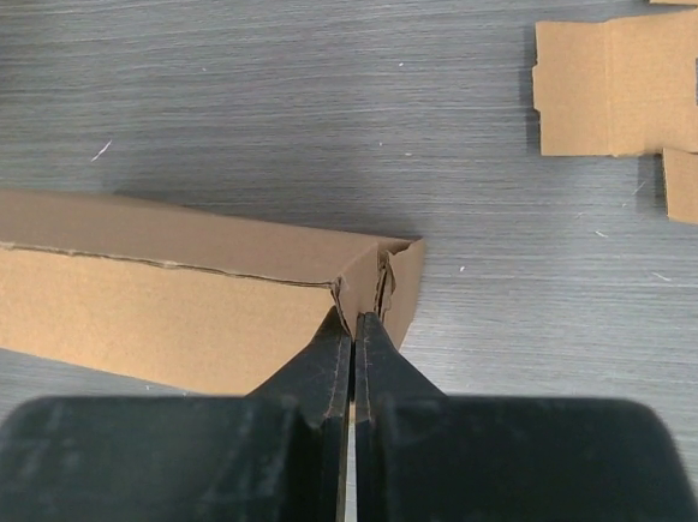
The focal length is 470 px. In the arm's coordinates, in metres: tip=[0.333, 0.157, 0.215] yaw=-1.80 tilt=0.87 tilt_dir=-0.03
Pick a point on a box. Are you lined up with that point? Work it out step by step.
Box: pixel (650, 84)
Spot straight below the gripper: (418, 282)
Gap right in the picture ~ 0.149 m
Gap up in the picture ~ 0.131 m
Picture right, in the arm's axes = (cos(yaw), sin(yaw)) = (cos(-1.80), sin(-1.80)) = (-0.227, -0.974)
Picture up, in the arm's axes = (-sin(yaw), cos(yaw)) = (0.974, -0.227)
Move = gap right * picture right + gap up * picture up = 0.149 * (-0.227, -0.974) + 0.131 * (0.974, -0.227) = (0.094, -0.175) m
Target = tip + move = (0.333, 0.157) + (0.094, -0.175) = (0.427, -0.018) m
Length of the move = sqrt(0.094**2 + (-0.175)**2) = 0.199 m
Lined up (within 0.02 m)? 0.199 >= 0.02, so no
